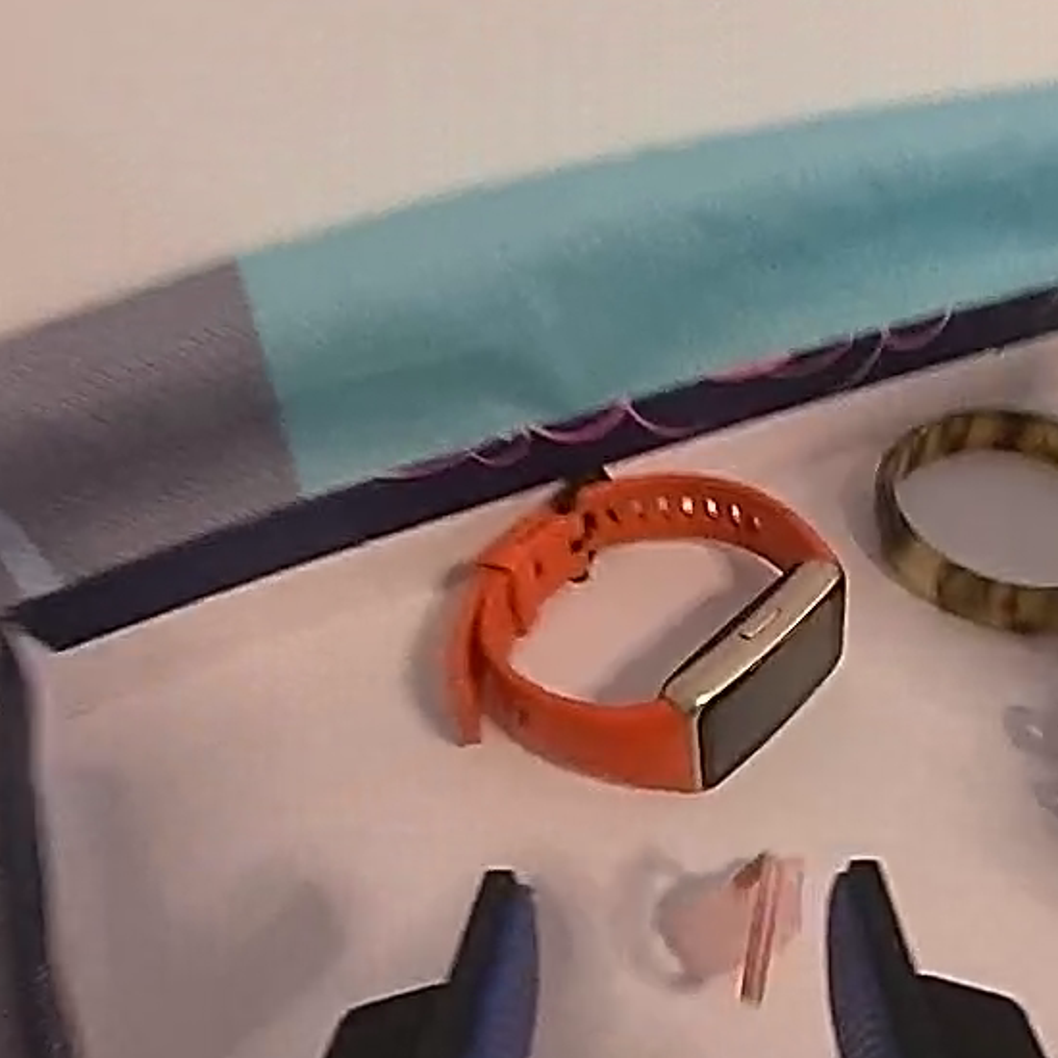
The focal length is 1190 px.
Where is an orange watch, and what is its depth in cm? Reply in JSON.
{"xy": [766, 660], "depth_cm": 19.4}
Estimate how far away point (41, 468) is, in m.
0.243
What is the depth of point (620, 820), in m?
0.197
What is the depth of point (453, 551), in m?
0.229
